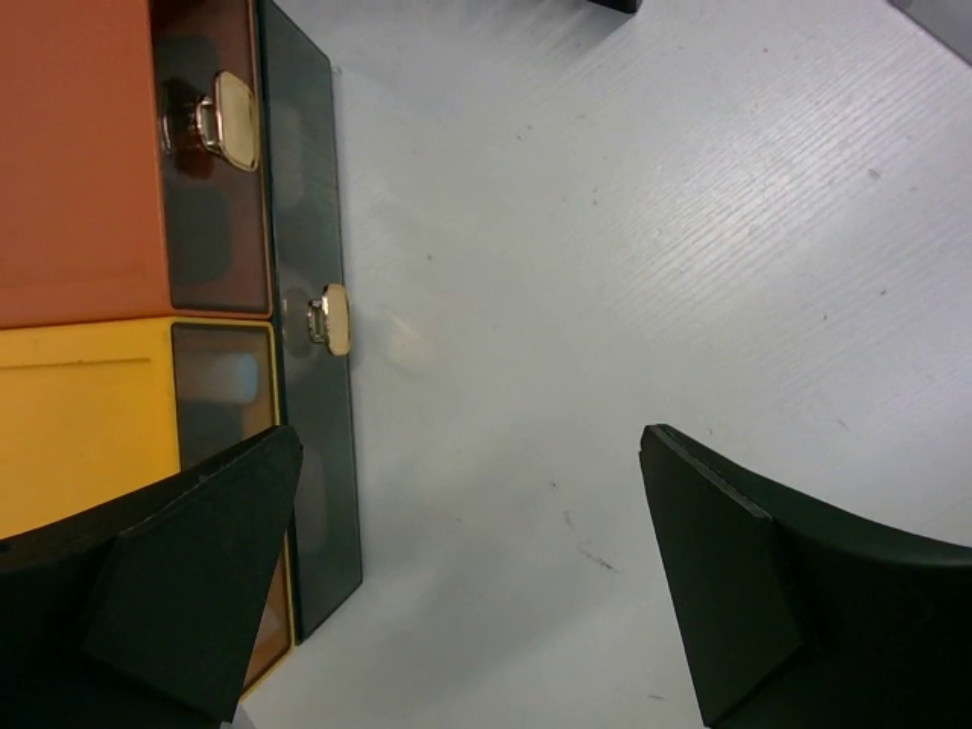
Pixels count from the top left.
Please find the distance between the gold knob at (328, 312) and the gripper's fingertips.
Looks like 18.8 cm.
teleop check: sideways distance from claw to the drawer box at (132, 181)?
12.8 cm left or so.
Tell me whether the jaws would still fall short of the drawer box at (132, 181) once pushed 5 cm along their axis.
yes
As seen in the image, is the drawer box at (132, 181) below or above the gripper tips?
The drawer box at (132, 181) appears above the gripper tips in the image.
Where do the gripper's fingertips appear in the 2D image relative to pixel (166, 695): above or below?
The gripper's fingertips appear above pixel (166, 695) in the 2D image.
